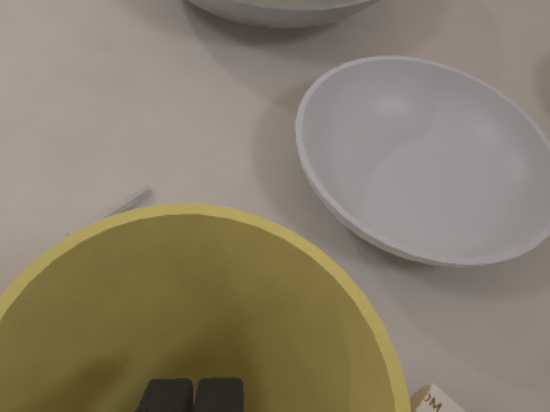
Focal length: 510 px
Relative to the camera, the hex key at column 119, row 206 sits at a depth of 22.8cm.
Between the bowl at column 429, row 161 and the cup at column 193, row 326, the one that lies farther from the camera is the bowl.
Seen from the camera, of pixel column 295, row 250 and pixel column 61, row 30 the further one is pixel column 61, row 30.
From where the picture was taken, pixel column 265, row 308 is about 13.5cm away.
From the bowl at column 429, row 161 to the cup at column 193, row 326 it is 17.3cm.
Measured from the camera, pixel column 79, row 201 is 23.0cm away.
